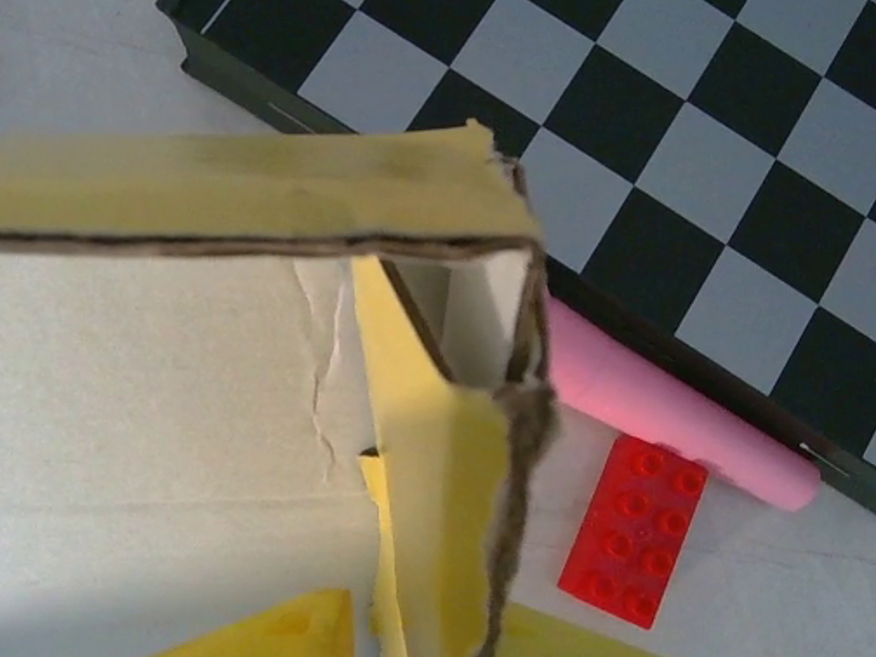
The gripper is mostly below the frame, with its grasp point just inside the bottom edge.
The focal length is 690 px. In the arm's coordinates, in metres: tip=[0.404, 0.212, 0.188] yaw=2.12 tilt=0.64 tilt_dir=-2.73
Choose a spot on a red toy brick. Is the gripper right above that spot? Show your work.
Red toy brick: at (633, 530)
Going straight down, the gripper lands at: (357, 546)
Gap right in the image ~ 0.101 m
Gap up in the image ~ 0.003 m
Image right, in the arm's axes = (cos(yaw), sin(yaw)) = (cos(2.12), sin(2.12)) = (-0.522, 0.853)
Image up, in the arm's axes = (-sin(yaw), cos(yaw)) = (-0.853, -0.522)
Move = gap right * image right + gap up * image up = 0.101 * (-0.522, 0.853) + 0.003 * (-0.853, -0.522) = (-0.055, 0.085) m
Goal = tip + move = (0.404, 0.212) + (-0.055, 0.085) = (0.349, 0.297) m
Length of the move = sqrt((-0.055)**2 + 0.085**2) = 0.101 m
Lined up (within 0.02 m)? 0.101 >= 0.02, so no
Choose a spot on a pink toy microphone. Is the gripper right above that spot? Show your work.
Pink toy microphone: at (598, 376)
Going straight down, the gripper lands at: (357, 546)
Gap right in the image ~ 0.085 m
Gap up in the image ~ 0.057 m
Image right, in the arm's axes = (cos(yaw), sin(yaw)) = (cos(2.12), sin(2.12)) = (-0.522, 0.853)
Image up, in the arm's axes = (-sin(yaw), cos(yaw)) = (-0.853, -0.522)
Move = gap right * image right + gap up * image up = 0.085 * (-0.522, 0.853) + 0.057 * (-0.853, -0.522) = (-0.093, 0.043) m
Goal = tip + move = (0.404, 0.212) + (-0.093, 0.043) = (0.311, 0.255) m
Length of the move = sqrt((-0.093)**2 + 0.043**2) = 0.102 m
Lined up (within 0.02 m)? 0.102 >= 0.02, so no
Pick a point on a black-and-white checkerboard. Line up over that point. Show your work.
Black-and-white checkerboard: at (727, 124)
Going straight down, the gripper lands at: (357, 546)
Gap right in the image ~ 0.135 m
Gap up in the image ~ 0.150 m
Image right, in the arm's axes = (cos(yaw), sin(yaw)) = (cos(2.12), sin(2.12)) = (-0.522, 0.853)
Image up, in the arm's axes = (-sin(yaw), cos(yaw)) = (-0.853, -0.522)
Move = gap right * image right + gap up * image up = 0.135 * (-0.522, 0.853) + 0.150 * (-0.853, -0.522) = (-0.198, 0.037) m
Goal = tip + move = (0.404, 0.212) + (-0.198, 0.037) = (0.206, 0.249) m
Length of the move = sqrt((-0.198)**2 + 0.037**2) = 0.201 m
Lined up before moving (within 0.02 m)? 0.201 >= 0.02, so no
